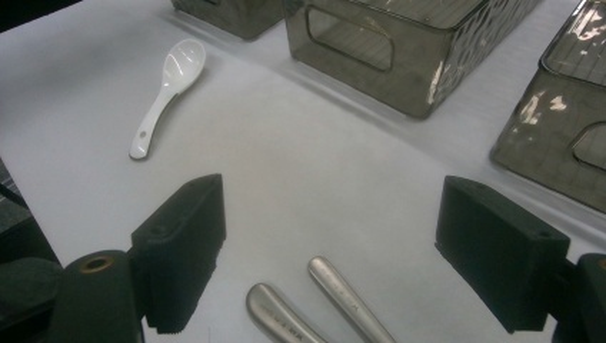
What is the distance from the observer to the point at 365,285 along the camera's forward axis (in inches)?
6.92

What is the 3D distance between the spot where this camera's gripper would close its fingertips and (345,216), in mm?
94

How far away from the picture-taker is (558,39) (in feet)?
0.551

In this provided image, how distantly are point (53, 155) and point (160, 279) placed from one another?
266 mm

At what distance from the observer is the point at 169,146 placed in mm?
253

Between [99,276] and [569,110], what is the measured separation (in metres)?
0.208

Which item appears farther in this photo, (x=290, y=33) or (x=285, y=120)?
(x=290, y=33)

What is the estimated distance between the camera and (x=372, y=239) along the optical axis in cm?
19.1

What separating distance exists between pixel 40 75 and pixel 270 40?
9.88 inches

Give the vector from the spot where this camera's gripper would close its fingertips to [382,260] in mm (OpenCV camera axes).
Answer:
(38, 46, 70)

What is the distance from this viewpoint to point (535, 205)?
19.4 cm

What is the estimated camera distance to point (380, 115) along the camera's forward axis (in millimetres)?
252

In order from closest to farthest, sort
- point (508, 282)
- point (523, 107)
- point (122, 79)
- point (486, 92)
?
1. point (508, 282)
2. point (523, 107)
3. point (486, 92)
4. point (122, 79)

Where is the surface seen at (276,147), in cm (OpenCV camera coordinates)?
(-2.0, -1.8, 24.2)

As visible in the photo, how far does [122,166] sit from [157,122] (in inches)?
1.81

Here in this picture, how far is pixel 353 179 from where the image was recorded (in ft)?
0.716

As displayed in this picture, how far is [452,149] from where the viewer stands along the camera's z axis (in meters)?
0.225

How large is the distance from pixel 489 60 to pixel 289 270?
0.256 meters

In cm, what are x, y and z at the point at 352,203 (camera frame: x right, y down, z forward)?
(3.3, 2.1, 20.7)

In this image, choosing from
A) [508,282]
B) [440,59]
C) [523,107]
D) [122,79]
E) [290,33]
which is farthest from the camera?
[122,79]

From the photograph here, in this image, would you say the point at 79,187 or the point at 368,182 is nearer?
the point at 368,182

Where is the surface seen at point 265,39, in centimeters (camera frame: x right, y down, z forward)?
(-4.0, -14.2, 33.2)

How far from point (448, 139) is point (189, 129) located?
0.207 meters

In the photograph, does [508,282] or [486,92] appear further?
[486,92]

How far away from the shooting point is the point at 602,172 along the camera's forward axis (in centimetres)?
16.8

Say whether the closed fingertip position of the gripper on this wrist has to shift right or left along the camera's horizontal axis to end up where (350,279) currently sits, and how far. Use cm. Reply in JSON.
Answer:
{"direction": "right", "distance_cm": 1.9}

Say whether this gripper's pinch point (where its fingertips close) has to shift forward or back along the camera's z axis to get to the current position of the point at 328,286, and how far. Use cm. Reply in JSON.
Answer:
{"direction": "forward", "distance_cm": 6.2}
